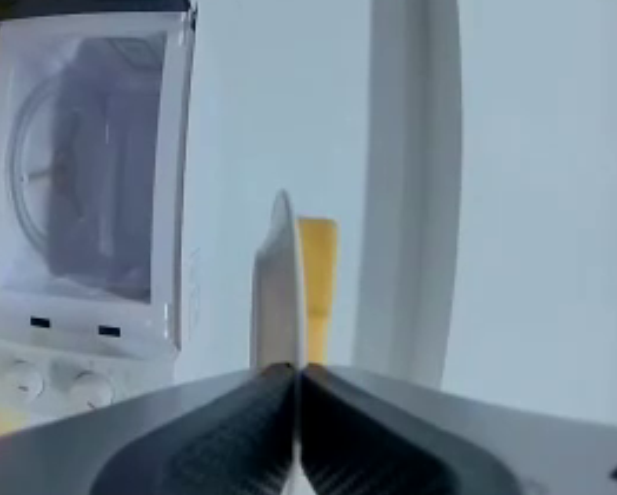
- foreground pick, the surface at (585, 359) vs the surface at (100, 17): the surface at (100, 17)
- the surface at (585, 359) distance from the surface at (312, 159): 93.8 centimetres
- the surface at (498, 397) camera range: 81.1 centimetres
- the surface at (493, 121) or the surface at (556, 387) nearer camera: the surface at (493, 121)
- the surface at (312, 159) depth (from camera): 81.0 centimetres
